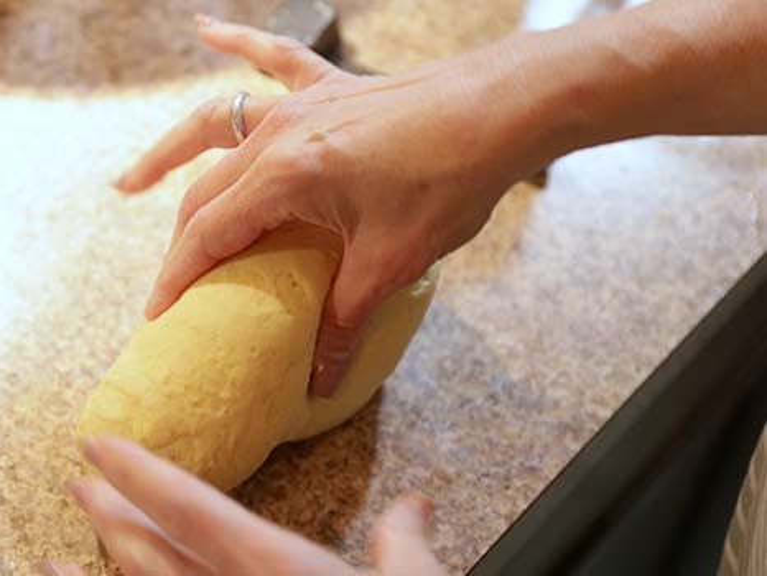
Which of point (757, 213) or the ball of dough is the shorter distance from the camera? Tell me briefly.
The ball of dough is closer.
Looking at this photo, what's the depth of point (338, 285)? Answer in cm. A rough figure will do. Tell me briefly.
76 centimetres from the camera.
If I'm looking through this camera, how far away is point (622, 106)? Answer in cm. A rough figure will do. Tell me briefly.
Roughly 73 centimetres.
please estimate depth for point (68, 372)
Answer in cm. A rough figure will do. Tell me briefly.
Roughly 84 centimetres from the viewpoint.
